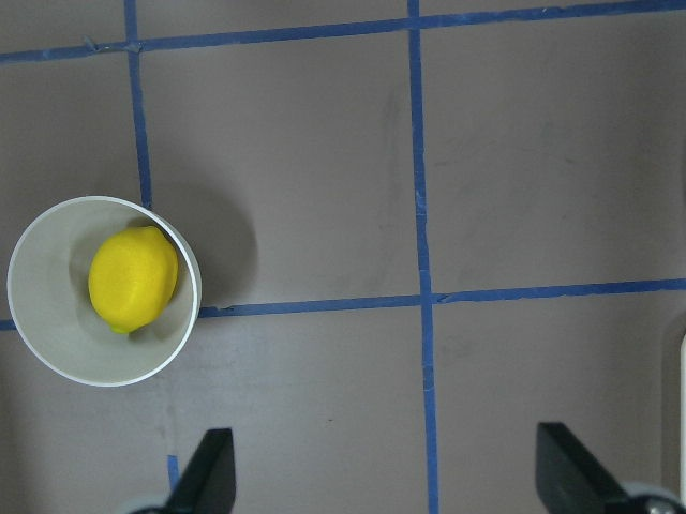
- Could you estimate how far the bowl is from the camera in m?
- Looks like 0.413 m.
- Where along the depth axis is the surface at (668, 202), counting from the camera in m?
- 0.435 m from the camera.
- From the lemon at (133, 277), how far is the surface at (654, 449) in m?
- 0.491 m
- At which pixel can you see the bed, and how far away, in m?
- I don't see a bed.
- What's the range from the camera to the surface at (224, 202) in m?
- I'd estimate 0.448 m.
